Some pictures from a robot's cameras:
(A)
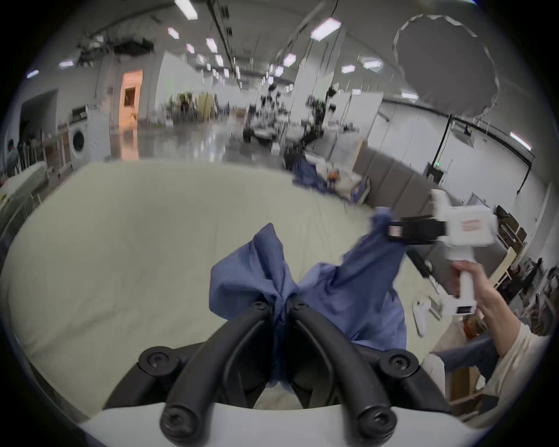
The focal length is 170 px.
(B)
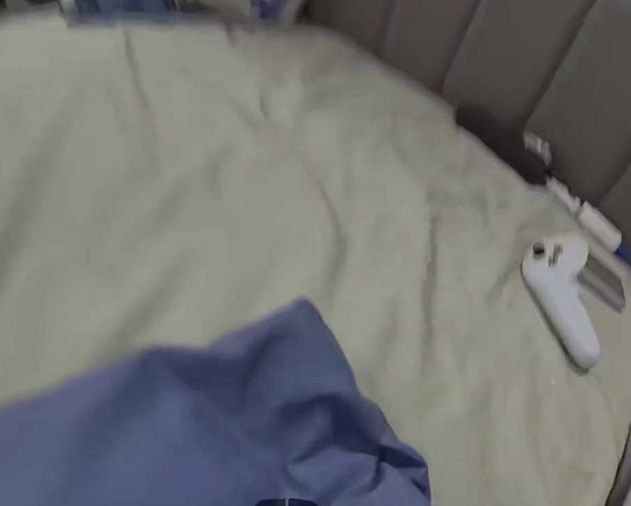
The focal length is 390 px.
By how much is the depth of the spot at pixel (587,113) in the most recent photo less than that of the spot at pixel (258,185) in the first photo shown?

30.7 cm

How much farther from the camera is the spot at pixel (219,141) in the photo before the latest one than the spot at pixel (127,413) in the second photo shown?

327.4 cm

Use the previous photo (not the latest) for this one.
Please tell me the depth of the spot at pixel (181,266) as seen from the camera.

33.5 cm

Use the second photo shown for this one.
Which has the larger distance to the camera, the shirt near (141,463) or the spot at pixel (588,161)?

the spot at pixel (588,161)

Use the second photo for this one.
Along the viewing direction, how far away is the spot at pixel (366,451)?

13.6 cm

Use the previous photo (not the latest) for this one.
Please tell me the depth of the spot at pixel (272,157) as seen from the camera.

310.0 cm

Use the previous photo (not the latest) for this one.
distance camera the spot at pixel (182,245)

38.2 cm

